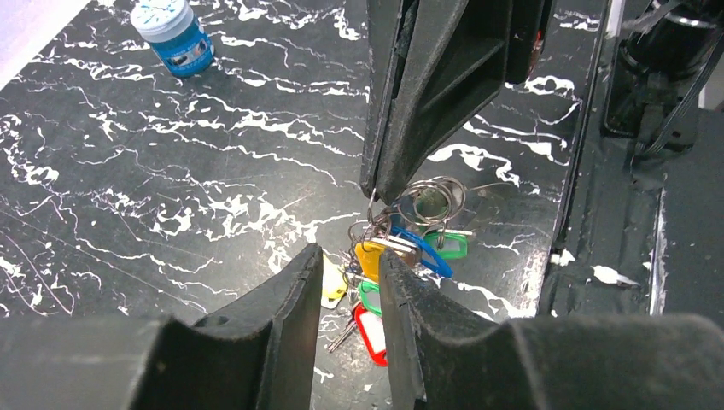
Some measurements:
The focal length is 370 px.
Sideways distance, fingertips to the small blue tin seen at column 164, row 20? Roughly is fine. left by 20 cm
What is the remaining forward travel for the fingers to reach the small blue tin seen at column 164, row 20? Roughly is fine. 32 cm
